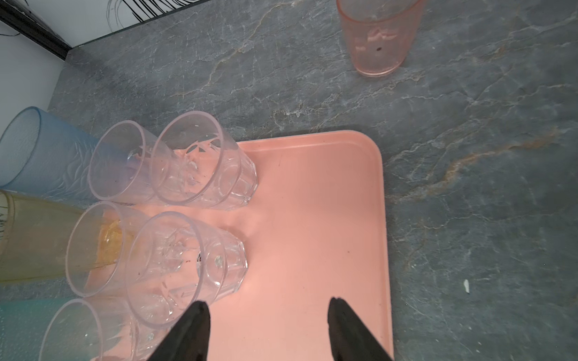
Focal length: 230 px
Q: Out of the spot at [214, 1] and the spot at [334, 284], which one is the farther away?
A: the spot at [214, 1]
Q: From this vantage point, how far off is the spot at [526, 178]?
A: approx. 20.6 centimeters
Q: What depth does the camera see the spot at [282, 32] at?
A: approx. 32.6 centimeters
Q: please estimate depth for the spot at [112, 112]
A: approx. 40.9 centimeters
